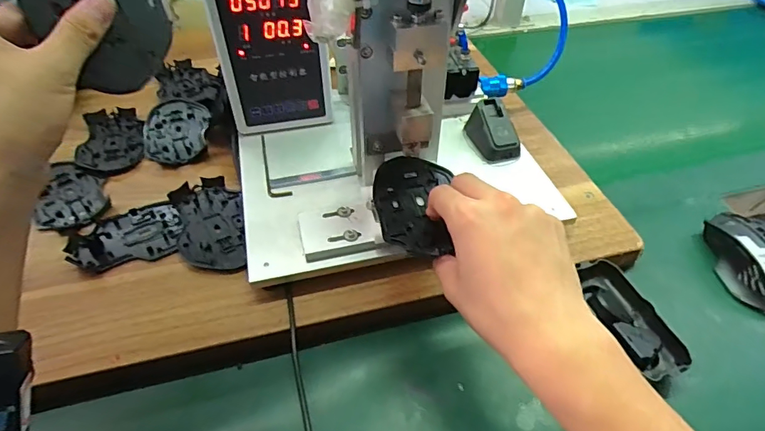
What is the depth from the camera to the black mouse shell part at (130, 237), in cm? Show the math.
Edge pixels: (65, 255), (182, 224)
Physical span across the line of sight: about 11.7 cm
Span in pixels = sqrt((182 - 65)^2 + (255 - 224)^2) = 121 px
Focal length: about 470 px
Distance from the camera = focal length * physical span / span in pixels = 470 * 11.7 / 121 = 45.4 cm
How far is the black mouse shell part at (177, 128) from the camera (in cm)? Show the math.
Edge pixels: (143, 128), (208, 128)
Physical span across the line of sight: about 8.0 cm
Span in pixels = 208 - 143 = 65 px
Distance from the camera = focal length * physical span / span in pixels = 470 * 8.0 / 65 = 57.8 cm
